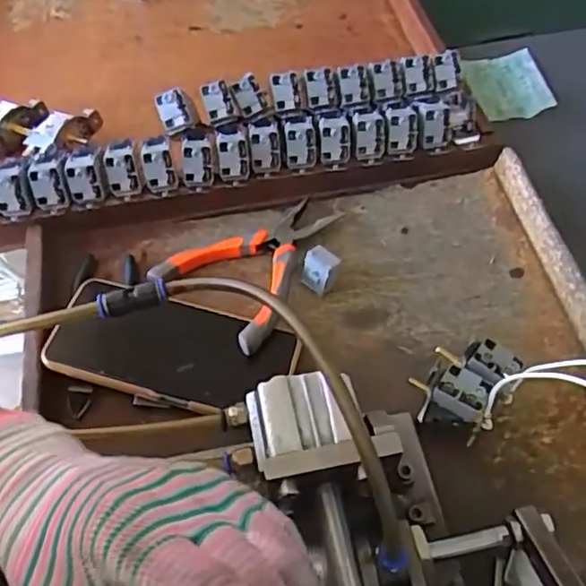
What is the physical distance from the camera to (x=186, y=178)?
1.613 feet

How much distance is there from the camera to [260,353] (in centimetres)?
42.9

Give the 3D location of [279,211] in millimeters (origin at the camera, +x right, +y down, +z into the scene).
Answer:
(-12, -68, 527)

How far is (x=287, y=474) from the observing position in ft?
1.023

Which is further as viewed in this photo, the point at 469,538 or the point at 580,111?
the point at 580,111

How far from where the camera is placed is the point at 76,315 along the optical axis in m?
0.349

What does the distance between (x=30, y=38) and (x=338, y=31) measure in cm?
32.2

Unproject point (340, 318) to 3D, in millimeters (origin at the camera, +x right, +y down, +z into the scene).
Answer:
(35, 19, 465)

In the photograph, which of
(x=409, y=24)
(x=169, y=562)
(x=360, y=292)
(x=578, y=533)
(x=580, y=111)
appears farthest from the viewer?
(x=409, y=24)

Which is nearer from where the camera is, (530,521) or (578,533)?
(530,521)

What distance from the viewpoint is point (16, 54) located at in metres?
0.629

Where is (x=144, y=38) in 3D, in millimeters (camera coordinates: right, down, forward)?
(-154, -264, 651)

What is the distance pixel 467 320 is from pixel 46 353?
0.978 feet

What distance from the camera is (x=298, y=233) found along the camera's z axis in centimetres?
49.2

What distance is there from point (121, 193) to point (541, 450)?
355 millimetres

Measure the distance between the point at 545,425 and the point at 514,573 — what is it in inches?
4.04

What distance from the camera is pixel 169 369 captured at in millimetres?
425

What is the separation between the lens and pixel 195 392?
41.0 centimetres

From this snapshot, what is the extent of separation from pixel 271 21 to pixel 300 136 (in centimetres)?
25.1

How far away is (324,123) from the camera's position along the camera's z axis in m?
0.498

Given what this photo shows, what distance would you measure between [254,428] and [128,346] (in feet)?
0.431

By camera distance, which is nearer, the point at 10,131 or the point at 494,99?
the point at 10,131

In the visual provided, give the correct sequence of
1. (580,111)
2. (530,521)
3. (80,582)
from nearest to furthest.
(80,582) → (530,521) → (580,111)
